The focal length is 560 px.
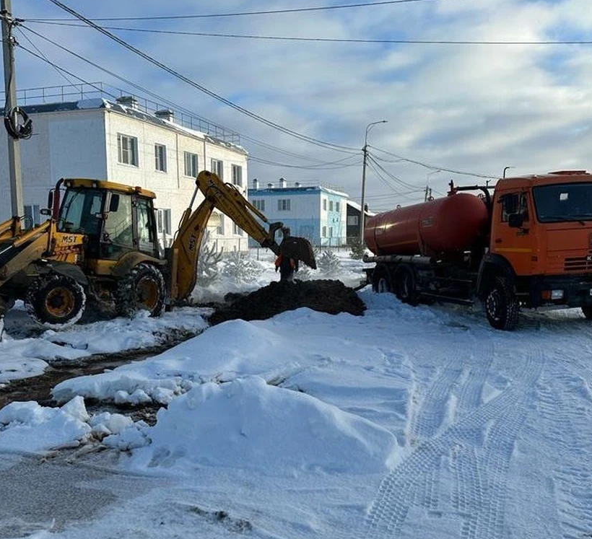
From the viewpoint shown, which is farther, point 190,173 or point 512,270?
point 190,173

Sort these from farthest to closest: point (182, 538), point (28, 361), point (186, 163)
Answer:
1. point (186, 163)
2. point (28, 361)
3. point (182, 538)

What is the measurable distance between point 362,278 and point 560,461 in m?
17.7

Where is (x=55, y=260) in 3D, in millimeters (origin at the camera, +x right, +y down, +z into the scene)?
(-4272, -168, 9875)

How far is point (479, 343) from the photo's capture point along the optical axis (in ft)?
29.5

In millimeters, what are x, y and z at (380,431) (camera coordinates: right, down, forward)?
(703, 1359, 4685)

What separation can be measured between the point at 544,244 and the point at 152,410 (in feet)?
22.6

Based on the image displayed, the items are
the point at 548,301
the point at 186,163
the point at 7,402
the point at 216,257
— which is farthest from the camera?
the point at 186,163

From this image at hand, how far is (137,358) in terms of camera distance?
28.1 feet

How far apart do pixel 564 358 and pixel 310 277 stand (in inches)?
501

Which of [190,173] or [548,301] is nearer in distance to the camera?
[548,301]

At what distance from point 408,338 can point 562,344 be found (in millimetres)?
2349

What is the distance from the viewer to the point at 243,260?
20.4 meters

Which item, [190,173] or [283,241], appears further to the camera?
[190,173]

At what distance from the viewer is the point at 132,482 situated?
13.5 feet

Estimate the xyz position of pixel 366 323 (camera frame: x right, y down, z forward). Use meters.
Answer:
(1.36, 1.05, 10.87)

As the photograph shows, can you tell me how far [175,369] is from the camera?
271 inches

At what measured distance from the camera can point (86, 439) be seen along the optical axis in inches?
193

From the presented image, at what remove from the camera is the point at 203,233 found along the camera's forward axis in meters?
12.9

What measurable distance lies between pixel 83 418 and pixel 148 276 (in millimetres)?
6137

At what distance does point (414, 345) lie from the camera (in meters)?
8.84

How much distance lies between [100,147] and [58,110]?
2.52 metres

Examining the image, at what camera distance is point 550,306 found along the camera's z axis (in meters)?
9.68
